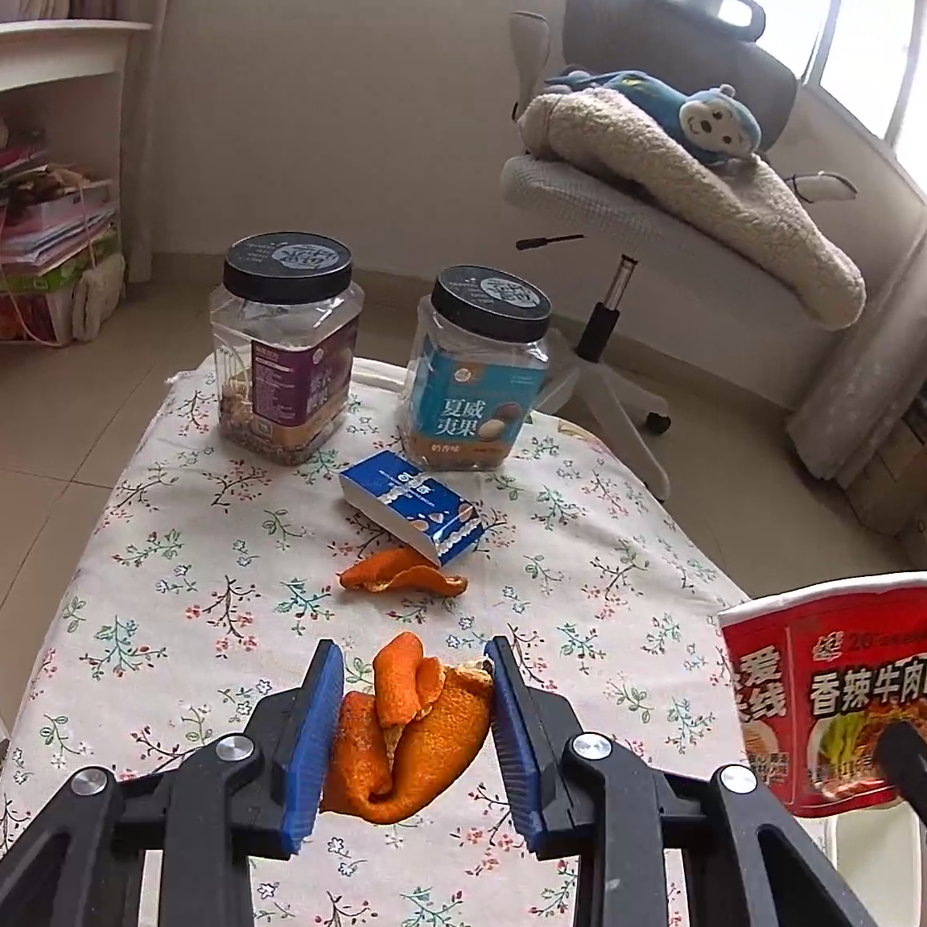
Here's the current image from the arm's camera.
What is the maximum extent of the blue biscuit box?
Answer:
111 millimetres.
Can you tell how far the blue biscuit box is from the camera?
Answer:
360 millimetres.
